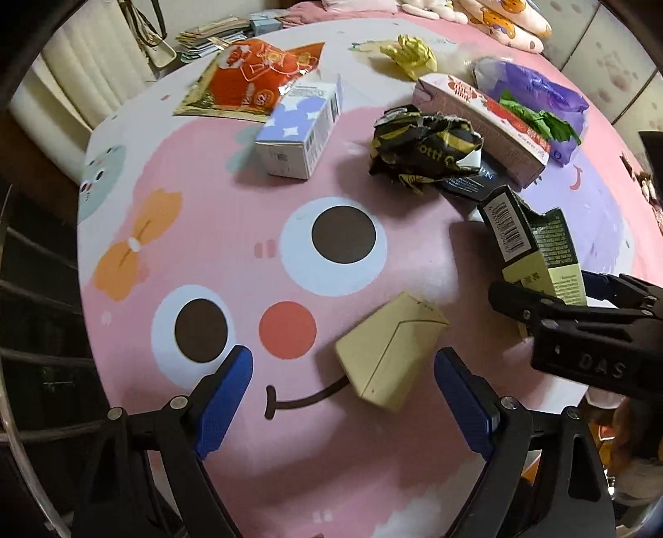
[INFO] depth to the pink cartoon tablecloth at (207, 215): 187 mm.
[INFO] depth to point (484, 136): 199 mm.
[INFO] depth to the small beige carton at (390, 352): 145 mm.
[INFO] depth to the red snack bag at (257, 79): 208 mm.
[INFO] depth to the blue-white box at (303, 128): 163 mm.
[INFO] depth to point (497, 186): 189 mm.
